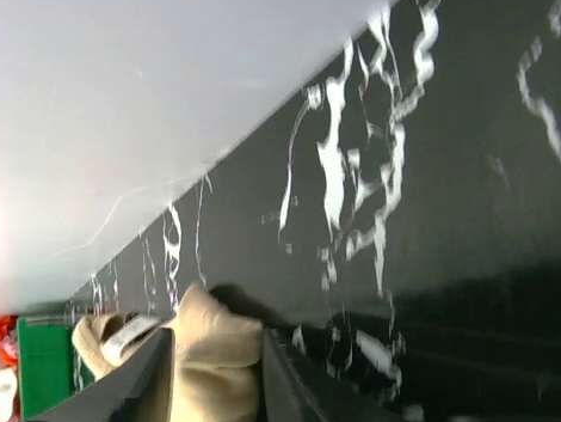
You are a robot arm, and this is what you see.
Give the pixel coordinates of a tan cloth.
213,404
